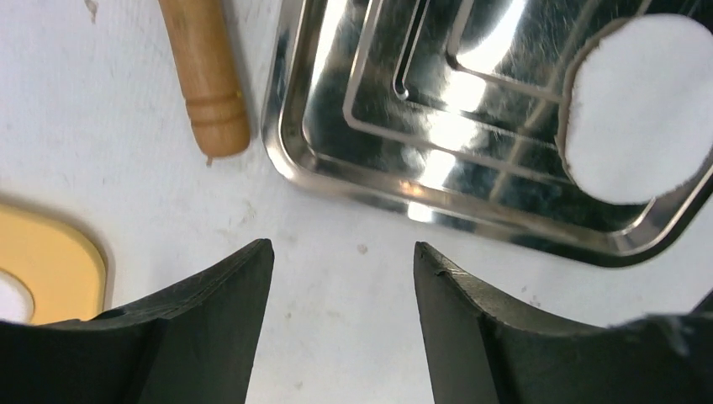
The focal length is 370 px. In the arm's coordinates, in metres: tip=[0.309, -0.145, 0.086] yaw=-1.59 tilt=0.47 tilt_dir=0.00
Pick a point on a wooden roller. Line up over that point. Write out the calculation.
Wooden roller: at (197, 29)
Spot straight below the gripper: (348, 182)
Gap right in the picture ≈ -0.067 m
Gap up in the picture ≈ 0.083 m
Picture right, in the arm's axes = (cos(yaw), sin(yaw)) = (cos(-1.59), sin(-1.59)) = (-0.019, -1.000)
Picture up, in the arm's axes = (-sin(yaw), cos(yaw)) = (1.000, -0.019)
Move = gap right × picture right + gap up × picture up = -0.067 × (-0.019, -1.000) + 0.083 × (1.000, -0.019) = (0.084, 0.065) m
Goal = tip + move = (0.309, -0.145) + (0.084, 0.065) = (0.393, -0.080) m
Length of the move = √(0.084² + 0.065²) = 0.106 m
Already lined up (within 0.02 m)? 0.106 ≥ 0.02, so no
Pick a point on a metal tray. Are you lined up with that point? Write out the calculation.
Metal tray: at (414, 97)
Spot straight below the gripper: (348, 182)
Gap right in the picture ≈ 0.037 m
Gap up in the picture ≈ 0.050 m
Picture right, in the arm's axes = (cos(yaw), sin(yaw)) = (cos(-1.59), sin(-1.59)) = (-0.019, -1.000)
Picture up, in the arm's axes = (-sin(yaw), cos(yaw)) = (1.000, -0.019)
Move = gap right × picture right + gap up × picture up = 0.037 × (-0.019, -1.000) + 0.050 × (1.000, -0.019) = (0.049, -0.038) m
Goal = tip + move = (0.309, -0.145) + (0.049, -0.038) = (0.358, -0.183) m
Length of the move = √(0.049² + (-0.038)²) = 0.062 m
Lined up (within 0.02 m)? 0.062 ≥ 0.02, so no
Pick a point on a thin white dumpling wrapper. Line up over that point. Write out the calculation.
Thin white dumpling wrapper: at (640, 125)
Spot straight below the gripper: (348, 182)
Gap right in the picture ≈ 0.166 m
Gap up in the picture ≈ 0.036 m
Picture right, in the arm's axes = (cos(yaw), sin(yaw)) = (cos(-1.59), sin(-1.59)) = (-0.019, -1.000)
Picture up, in the arm's axes = (-sin(yaw), cos(yaw)) = (1.000, -0.019)
Move = gap right × picture right + gap up × picture up = 0.166 × (-0.019, -1.000) + 0.036 × (1.000, -0.019) = (0.033, -0.167) m
Goal = tip + move = (0.309, -0.145) + (0.033, -0.167) = (0.342, -0.312) m
Length of the move = √(0.033² + (-0.167)²) = 0.170 m
Already lined up (within 0.02 m)? 0.170 ≥ 0.02, so no
